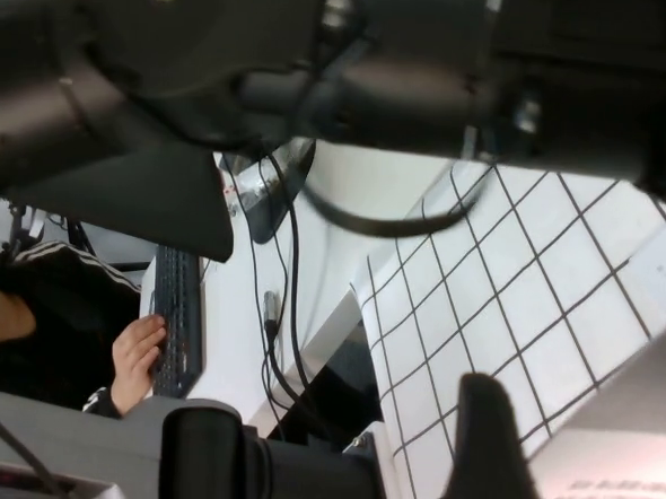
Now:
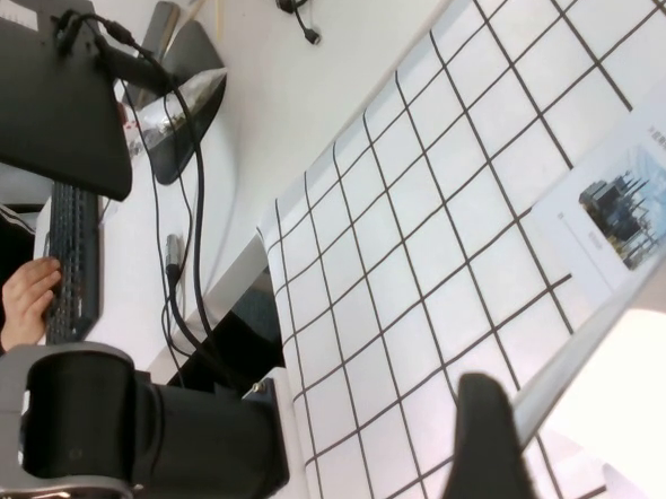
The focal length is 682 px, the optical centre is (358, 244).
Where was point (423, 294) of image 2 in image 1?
[520, 347]
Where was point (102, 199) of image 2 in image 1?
[202, 259]
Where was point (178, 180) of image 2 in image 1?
[273, 238]
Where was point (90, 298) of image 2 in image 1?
[194, 353]
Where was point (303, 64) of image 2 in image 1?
hidden
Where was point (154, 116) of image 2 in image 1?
[250, 181]
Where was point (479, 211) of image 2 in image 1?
[573, 264]
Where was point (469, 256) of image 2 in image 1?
[565, 310]
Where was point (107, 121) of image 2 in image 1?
[208, 190]
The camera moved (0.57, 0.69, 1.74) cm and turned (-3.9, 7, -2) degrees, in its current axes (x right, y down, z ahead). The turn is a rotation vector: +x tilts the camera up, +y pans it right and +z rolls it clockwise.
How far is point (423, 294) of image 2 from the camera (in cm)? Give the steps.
Match in image 1: (520, 347)
Lens distortion: small
Without the rotation = (520, 347) rotated by (3.9, -7, 2) degrees = (430, 302)
Parallax in y = 302 − 294 = 8 px, too small to triangulate
Estimated depth ≈ 43.0 cm
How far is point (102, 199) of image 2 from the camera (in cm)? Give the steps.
Match in image 1: (202, 259)
Lens distortion: small
Without the rotation = (202, 259) rotated by (3.9, -7, 2) degrees = (111, 205)
Parallax in x = 111 − 102 = 9 px, too small to triangulate
Estimated depth ≈ 109.1 cm
